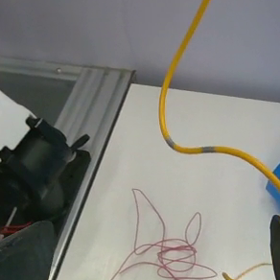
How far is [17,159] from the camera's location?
15.70 inches

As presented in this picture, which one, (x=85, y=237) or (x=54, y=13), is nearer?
(x=85, y=237)

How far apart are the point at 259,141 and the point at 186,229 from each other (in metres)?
0.19

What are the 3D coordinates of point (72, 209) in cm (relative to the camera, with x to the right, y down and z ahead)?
(-9.0, 9.4, 51.2)

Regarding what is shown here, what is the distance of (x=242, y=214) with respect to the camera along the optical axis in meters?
0.49

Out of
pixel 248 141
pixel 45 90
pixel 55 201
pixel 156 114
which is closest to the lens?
pixel 55 201

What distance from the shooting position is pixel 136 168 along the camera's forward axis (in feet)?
1.81

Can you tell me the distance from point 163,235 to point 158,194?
0.06m

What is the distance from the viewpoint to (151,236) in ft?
1.58

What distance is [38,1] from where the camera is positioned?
0.63 m

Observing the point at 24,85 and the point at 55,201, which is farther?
the point at 24,85

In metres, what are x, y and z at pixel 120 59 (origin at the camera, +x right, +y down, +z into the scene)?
(-0.033, -0.137, 0.678)

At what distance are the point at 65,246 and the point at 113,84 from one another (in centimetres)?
30.3

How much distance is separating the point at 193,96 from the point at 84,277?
34.1 centimetres

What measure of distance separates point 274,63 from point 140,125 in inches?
9.12

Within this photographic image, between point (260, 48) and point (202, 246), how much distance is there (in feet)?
1.03

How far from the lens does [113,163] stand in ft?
1.85

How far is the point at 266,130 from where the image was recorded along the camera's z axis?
58.0cm

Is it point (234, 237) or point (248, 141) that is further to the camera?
point (248, 141)

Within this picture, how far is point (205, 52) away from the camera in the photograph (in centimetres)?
61.3

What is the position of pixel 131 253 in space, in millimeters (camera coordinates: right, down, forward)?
(-10, 143, 468)

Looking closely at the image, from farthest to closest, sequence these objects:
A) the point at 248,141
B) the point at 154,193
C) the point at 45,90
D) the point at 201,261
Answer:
the point at 45,90
the point at 248,141
the point at 154,193
the point at 201,261

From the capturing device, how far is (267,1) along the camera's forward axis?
1.712ft
